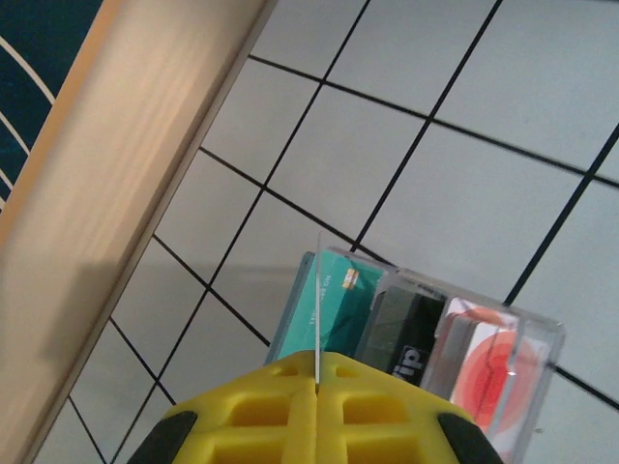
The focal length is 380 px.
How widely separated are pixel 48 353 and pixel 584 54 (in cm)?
53.1

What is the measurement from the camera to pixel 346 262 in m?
0.206

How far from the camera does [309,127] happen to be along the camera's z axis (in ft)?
1.022

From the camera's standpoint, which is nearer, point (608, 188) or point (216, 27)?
point (608, 188)

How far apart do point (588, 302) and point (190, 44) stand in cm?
37.3

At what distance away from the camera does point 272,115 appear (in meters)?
0.334

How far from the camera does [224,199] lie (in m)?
0.343

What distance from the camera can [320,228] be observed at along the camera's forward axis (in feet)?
0.943

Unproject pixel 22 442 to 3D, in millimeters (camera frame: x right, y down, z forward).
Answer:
(-328, 240, 437)

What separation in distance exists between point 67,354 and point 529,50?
513 mm

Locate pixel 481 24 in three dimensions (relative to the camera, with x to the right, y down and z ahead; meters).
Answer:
(0.117, -0.141, 0.255)

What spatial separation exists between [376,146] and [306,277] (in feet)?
0.424

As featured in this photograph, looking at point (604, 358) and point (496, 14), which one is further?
point (496, 14)

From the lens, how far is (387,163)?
27.0 centimetres

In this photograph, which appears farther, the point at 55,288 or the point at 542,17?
the point at 55,288

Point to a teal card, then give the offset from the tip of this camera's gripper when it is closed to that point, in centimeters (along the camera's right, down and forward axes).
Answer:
(334, 304), offset (1.3, 0.4, 11.2)

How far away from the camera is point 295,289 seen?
197mm

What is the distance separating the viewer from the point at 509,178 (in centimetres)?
22.8
